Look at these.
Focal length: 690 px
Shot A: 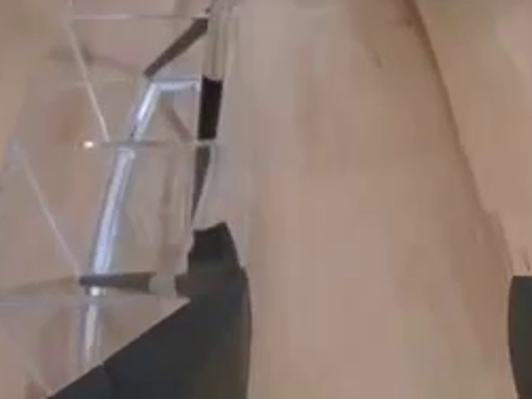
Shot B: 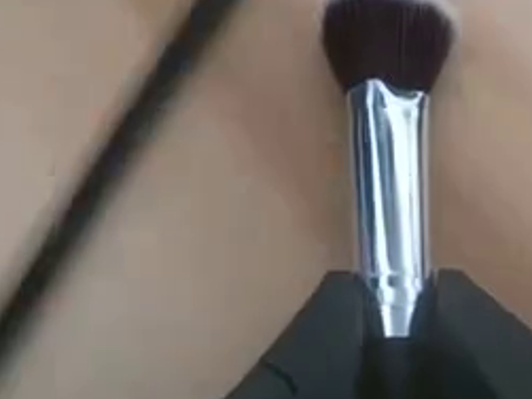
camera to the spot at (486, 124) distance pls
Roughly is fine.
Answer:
0.12 meters
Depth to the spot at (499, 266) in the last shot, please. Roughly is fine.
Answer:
0.11 meters
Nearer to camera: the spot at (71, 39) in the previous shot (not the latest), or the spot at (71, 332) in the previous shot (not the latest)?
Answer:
The spot at (71, 332) in the previous shot (not the latest)
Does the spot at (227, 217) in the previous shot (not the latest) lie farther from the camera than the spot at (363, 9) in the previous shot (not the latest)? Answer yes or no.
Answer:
No
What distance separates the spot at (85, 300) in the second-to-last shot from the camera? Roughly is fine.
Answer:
0.28 meters
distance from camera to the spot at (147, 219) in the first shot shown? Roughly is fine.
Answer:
0.30 meters
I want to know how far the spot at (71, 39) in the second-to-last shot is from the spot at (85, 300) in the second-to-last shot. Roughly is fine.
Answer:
0.17 meters
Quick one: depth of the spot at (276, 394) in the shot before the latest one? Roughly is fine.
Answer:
0.25 meters
